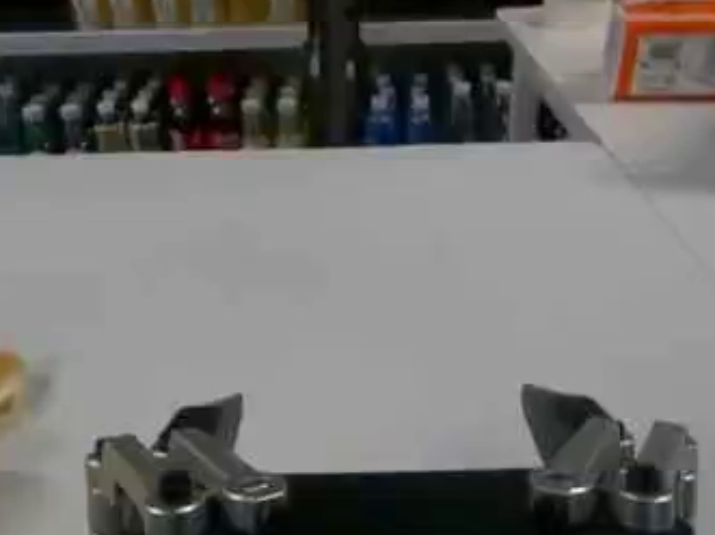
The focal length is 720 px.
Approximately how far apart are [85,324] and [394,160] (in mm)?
309

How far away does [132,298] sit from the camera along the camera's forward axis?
0.457 metres

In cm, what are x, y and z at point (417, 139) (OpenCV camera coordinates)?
(11.9, -25.2, 140.5)

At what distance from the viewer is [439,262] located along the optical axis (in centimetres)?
48.7

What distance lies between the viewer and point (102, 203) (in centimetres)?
57.2

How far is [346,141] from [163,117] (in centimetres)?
37.5

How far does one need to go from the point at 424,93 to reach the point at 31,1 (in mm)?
764

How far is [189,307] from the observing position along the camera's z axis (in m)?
0.449

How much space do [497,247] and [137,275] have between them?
9.75 inches

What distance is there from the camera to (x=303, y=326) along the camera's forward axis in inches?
16.89

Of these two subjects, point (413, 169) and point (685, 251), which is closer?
point (685, 251)

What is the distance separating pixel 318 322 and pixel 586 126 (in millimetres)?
413

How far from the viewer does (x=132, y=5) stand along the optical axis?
4.305 feet

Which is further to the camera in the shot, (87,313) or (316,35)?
(316,35)

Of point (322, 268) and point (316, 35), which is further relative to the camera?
point (316, 35)

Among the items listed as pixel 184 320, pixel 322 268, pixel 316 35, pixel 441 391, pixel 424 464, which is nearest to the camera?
pixel 424 464

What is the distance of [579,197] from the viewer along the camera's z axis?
1.859 feet

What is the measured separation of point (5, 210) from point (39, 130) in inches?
37.53

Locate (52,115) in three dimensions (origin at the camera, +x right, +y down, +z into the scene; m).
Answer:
(-0.609, -0.304, 1.432)

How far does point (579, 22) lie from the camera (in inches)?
40.30

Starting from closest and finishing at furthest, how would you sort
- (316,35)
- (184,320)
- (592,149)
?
(184,320) < (592,149) < (316,35)

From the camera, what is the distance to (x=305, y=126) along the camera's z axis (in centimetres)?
143.4

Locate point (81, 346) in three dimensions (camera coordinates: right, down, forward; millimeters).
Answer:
(-160, 45, 417)
